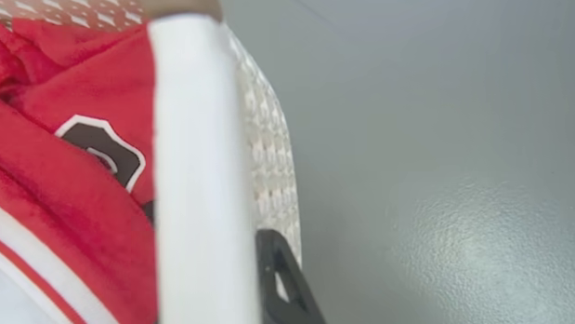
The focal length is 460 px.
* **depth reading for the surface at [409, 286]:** 23.6 cm
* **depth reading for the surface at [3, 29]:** 16.5 cm
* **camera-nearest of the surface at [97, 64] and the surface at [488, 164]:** the surface at [97, 64]
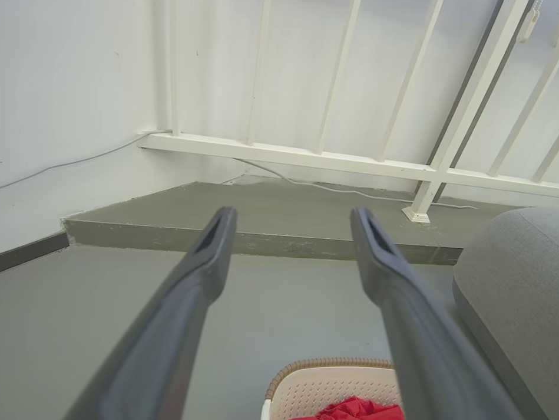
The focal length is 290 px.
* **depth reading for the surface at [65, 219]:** 66.1 cm
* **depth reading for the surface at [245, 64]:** 84.3 cm
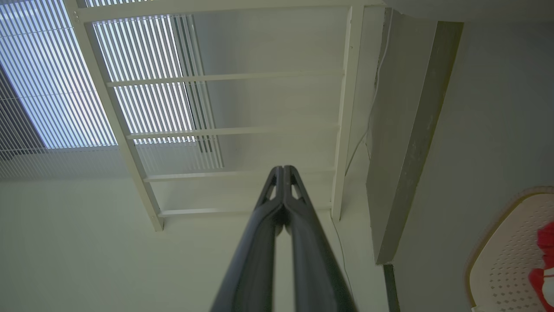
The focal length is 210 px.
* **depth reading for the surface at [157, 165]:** 110.3 cm
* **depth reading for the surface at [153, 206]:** 94.5 cm
